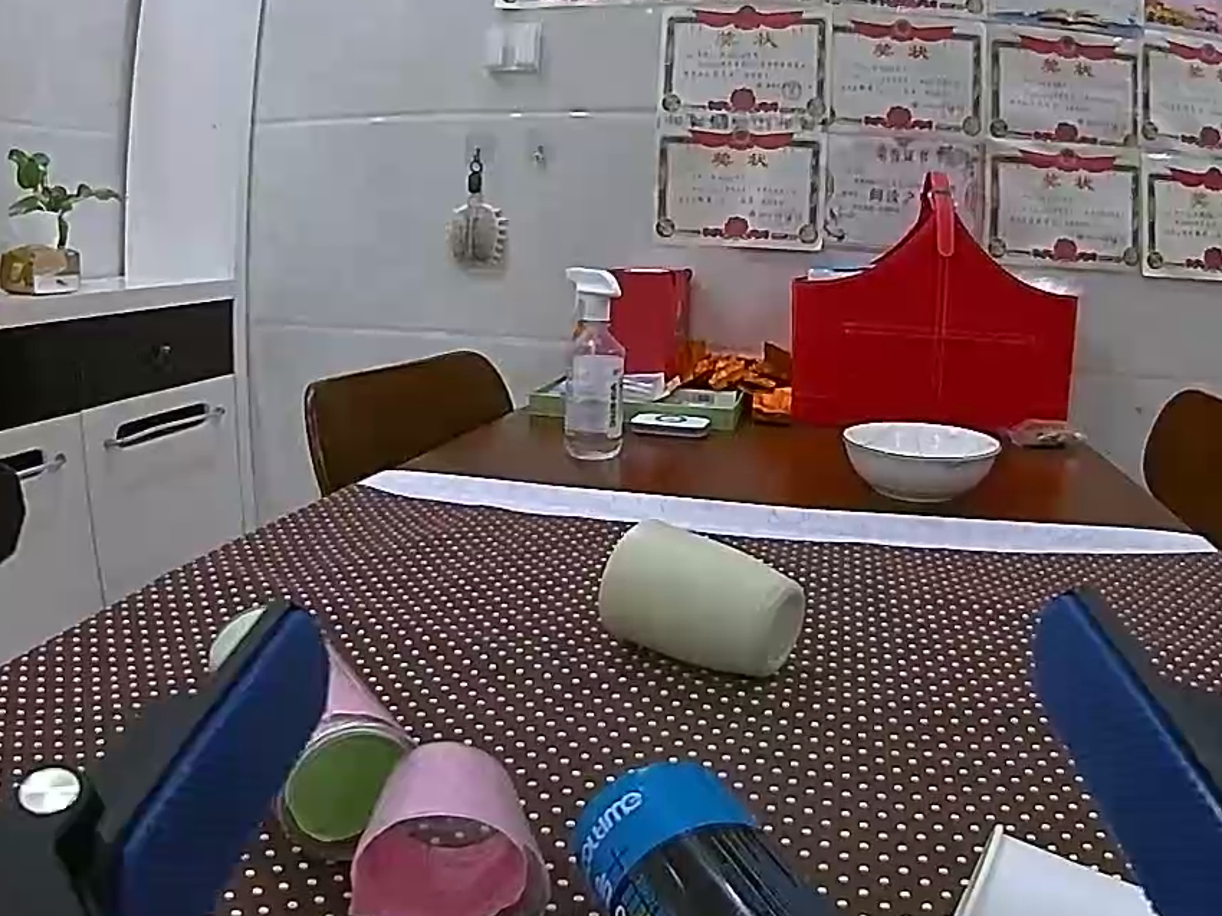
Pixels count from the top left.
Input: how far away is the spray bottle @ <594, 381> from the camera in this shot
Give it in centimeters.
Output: 102.3 centimeters.
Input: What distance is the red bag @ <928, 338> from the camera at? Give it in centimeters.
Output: 122.6 centimeters.
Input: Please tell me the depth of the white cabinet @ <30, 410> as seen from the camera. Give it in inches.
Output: 43.0 inches.
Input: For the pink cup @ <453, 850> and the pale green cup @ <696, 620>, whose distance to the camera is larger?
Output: The pale green cup.
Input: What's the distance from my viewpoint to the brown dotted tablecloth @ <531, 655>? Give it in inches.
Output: 20.4 inches.
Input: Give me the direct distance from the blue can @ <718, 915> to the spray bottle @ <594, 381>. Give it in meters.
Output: 0.815 meters.
